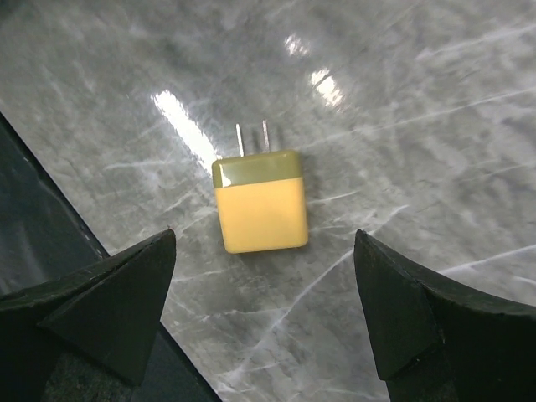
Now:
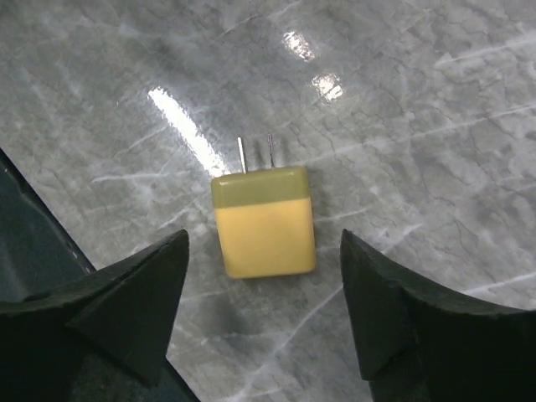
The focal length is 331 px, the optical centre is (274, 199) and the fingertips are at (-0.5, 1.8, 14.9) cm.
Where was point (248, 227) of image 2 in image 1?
[245, 205]
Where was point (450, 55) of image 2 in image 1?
[430, 49]
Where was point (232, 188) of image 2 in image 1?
[231, 169]
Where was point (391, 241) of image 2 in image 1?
[379, 222]
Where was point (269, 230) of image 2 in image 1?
[264, 208]
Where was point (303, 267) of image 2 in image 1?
[296, 242]
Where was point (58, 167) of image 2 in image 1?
[73, 156]
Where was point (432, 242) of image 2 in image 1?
[418, 222]
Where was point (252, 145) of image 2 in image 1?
[250, 133]
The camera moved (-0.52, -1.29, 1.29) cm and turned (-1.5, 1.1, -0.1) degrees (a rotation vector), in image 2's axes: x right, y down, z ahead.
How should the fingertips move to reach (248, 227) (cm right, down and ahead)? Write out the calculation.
In image 1: (245, 205)
Lens distortion: small
Without the rotation = (245, 205) rotated by (1.5, -1.1, 0.1) degrees = (239, 196)
Disparity in y = 196 - 227 = -31 px
Pixels from centre = 196 - 199 = -3 px
Depth = (focal length * move down - pixels from centre * move ahead) / disparity = (331 * (-1.29) - (-3) * 1.29) / (-31) = (-426.99 - (-3.87)) / (-31) = -423.12 / (-31) = 13.6 cm
Right of the camera = (x - centre x) * depth / focal length = (248 - 274) * 13.6 / 331 = -1.1 cm
Down from the camera = (y - centre y) * depth / focal length = (227 - 199) * 13.6 / 331 = 1.2 cm
Offset = (right, down, depth) - fingertips = (-1.1, 1.2, 13.6) - (-0.5, 1.8, 14.9) = (-0.6, -0.6, -1.3) cm
If I closed now, would that point be between the fingertips? maybe
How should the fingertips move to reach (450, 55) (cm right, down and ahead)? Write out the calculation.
In image 1: (430, 49)
Lens distortion: small
Without the rotation = (430, 49) rotated by (1.5, -1.1, 0.1) degrees = (424, 40)
Disparity in x = 424 - 450 = -26 px
Pixels from centre = 424 - 274 = 150 px
Depth = (focal length * move right - pixels from centre * move ahead) / disparity = (331 * (-0.52) - 150 * 1.29) / (-26) = (-172.12 - 193.5) / (-26) = -365.62 / (-26) = 14.1 cm
Right of the camera = (x - centre x) * depth / focal length = (450 - 274) * 14.1 / 331 = 7.5 cm
Down from the camera = (y - centre y) * depth / focal length = (55 - 199) * 14.1 / 331 = -6.1 cm
Offset = (right, down, depth) - fingertips = (7.5, -6.1, 14.1) - (-0.5, 1.8, 14.9) = (8.0, -7.9, -0.8) cm
If I closed now, would that point be between the fingertips? no
